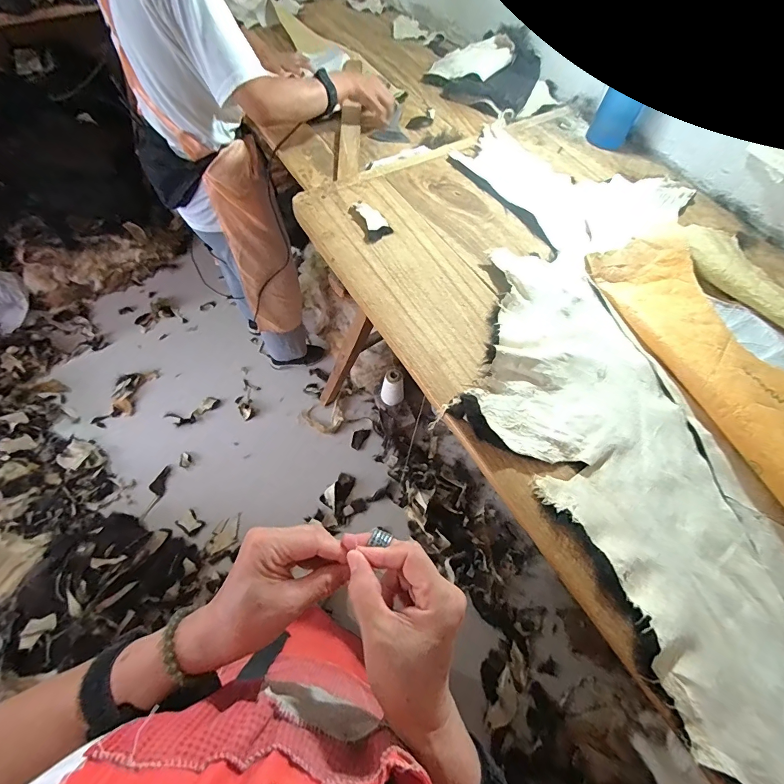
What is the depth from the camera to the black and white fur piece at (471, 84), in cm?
100.5
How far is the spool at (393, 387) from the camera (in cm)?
147.8
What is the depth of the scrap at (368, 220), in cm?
70.5
